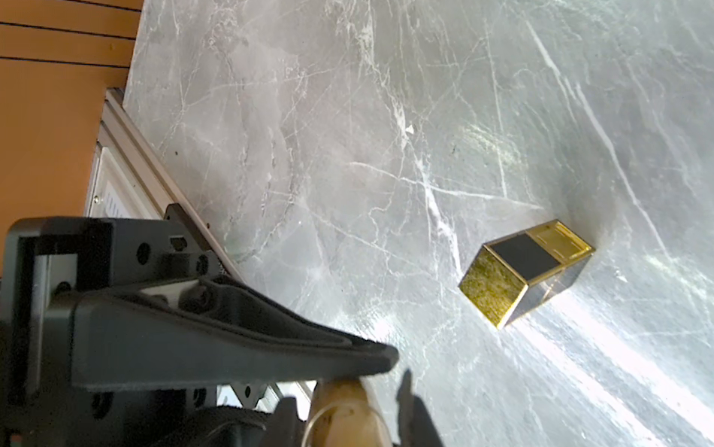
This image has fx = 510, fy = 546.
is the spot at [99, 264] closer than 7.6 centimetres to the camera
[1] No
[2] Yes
1
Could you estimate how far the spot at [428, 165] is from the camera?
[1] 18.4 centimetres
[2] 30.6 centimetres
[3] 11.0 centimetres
2
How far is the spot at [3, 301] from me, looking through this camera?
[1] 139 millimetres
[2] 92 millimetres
1
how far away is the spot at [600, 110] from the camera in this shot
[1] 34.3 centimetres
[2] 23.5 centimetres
2
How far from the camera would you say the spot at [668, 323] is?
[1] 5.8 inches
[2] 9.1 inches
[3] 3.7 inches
2
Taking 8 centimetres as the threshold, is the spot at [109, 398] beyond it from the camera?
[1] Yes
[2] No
1
